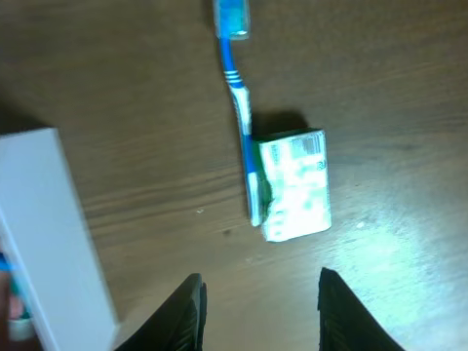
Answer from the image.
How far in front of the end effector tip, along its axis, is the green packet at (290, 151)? 0.153 meters from the fingertips.
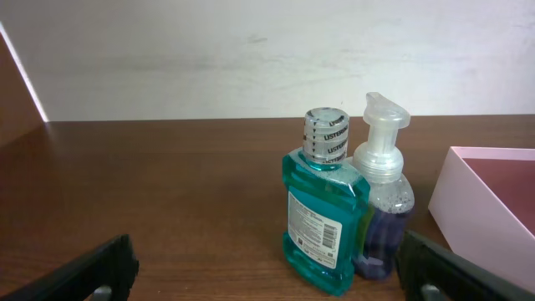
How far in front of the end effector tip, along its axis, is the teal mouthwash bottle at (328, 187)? 0.096 meters from the fingertips.
